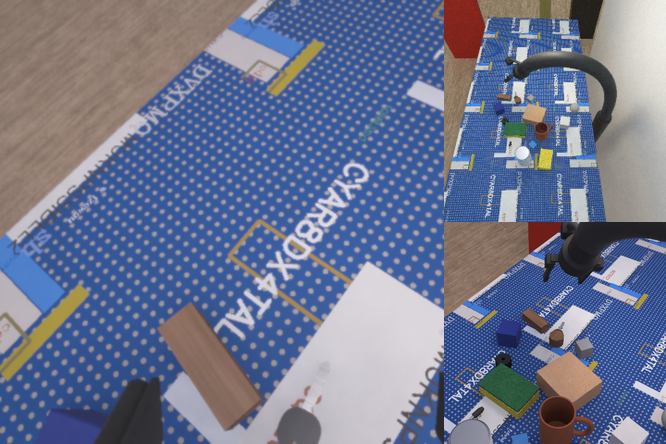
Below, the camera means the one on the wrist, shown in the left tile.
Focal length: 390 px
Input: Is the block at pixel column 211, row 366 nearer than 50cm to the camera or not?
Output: yep
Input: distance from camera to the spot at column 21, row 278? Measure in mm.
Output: around 333mm
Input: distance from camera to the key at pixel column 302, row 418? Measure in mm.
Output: around 240mm
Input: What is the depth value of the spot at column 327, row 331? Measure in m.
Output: around 0.262m
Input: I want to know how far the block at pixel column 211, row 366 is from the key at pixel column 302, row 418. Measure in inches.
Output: around 2.6in
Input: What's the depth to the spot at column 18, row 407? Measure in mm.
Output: around 287mm
